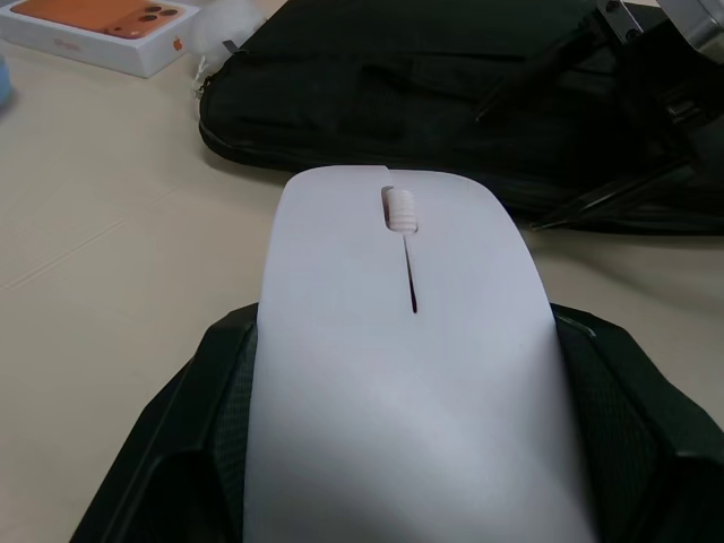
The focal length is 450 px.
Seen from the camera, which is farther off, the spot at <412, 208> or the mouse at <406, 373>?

The spot at <412, 208>, I'd say.

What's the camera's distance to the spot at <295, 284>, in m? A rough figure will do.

0.08 m from the camera.

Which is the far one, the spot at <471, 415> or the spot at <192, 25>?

The spot at <192, 25> sits farther back.

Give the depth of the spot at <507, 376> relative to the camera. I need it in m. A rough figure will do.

That's 0.07 m.

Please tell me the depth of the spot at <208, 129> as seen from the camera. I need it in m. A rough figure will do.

The camera is 0.28 m from the spot at <208, 129>.

